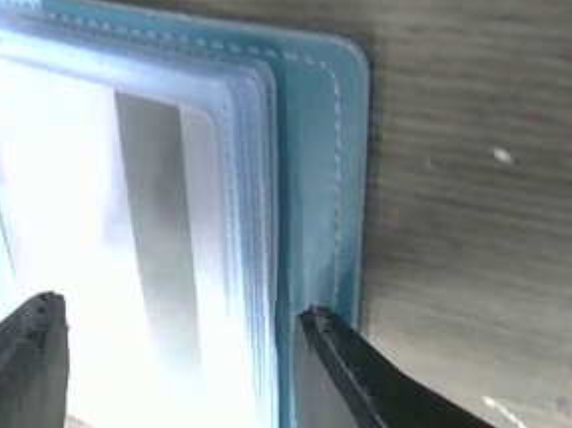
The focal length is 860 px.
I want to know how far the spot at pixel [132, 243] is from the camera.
153 millimetres
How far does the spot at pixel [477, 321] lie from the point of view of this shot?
144 millimetres
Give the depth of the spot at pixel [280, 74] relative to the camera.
132 millimetres
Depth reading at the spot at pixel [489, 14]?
117 millimetres
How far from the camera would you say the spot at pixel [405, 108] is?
129 millimetres
